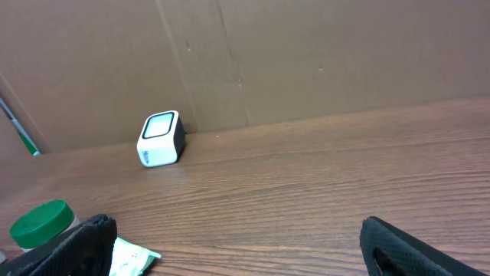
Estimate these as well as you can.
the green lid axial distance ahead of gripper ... 174 millimetres
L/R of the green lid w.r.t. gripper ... left
